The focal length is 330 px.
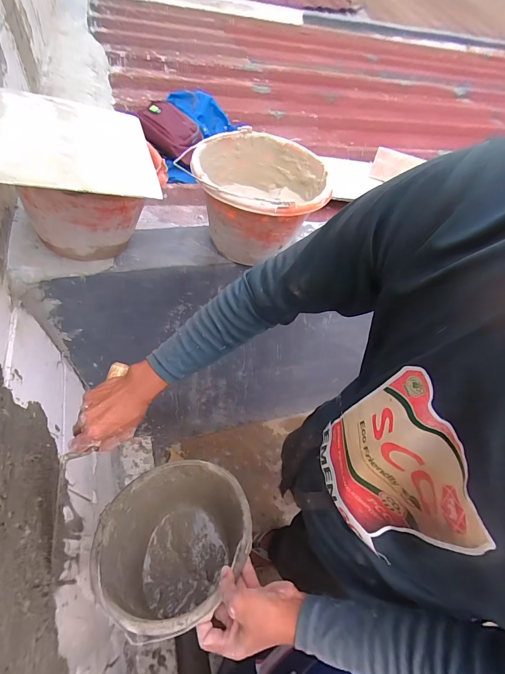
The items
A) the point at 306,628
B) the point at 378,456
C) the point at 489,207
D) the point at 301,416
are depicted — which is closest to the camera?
the point at 489,207

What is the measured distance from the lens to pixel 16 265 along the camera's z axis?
1.676ft

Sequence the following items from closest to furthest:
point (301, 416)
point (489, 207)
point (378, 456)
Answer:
point (489, 207), point (378, 456), point (301, 416)

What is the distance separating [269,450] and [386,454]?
1.197 metres

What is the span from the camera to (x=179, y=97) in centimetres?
88.1

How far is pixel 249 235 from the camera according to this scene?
0.554 metres

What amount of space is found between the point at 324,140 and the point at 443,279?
3.486ft

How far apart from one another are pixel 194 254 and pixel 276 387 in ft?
2.271

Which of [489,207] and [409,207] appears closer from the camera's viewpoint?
[489,207]

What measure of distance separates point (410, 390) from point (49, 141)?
0.505 metres

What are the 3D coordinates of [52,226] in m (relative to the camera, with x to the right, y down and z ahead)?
(-0.308, -0.170, 0.489)

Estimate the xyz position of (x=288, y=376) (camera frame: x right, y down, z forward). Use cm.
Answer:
(12.3, 13.9, 115.9)

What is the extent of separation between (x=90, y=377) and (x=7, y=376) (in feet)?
1.174

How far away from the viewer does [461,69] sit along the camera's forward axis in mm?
1818

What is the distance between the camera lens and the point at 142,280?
609 millimetres

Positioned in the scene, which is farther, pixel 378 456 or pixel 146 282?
pixel 146 282

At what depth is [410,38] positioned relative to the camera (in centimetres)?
197.7

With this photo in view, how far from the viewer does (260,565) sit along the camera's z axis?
1.187m

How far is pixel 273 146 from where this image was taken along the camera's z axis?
0.612 meters

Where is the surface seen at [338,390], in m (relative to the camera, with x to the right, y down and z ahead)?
(0.350, 0.219, 1.369)

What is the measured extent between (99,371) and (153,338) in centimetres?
16.3

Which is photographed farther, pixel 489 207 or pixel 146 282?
pixel 146 282

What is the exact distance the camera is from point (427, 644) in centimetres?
34.4
